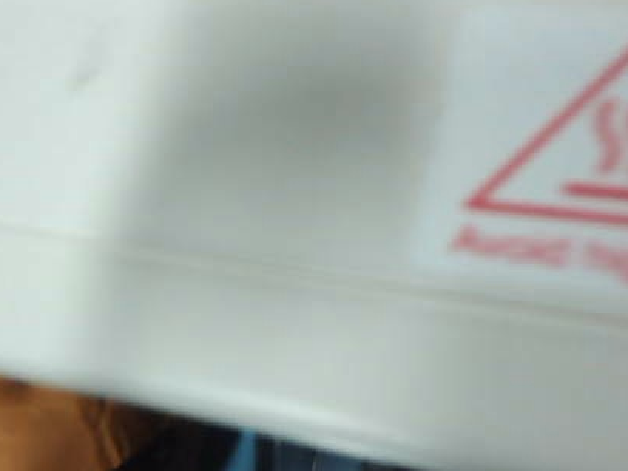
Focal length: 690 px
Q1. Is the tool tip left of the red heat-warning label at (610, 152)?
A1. Yes

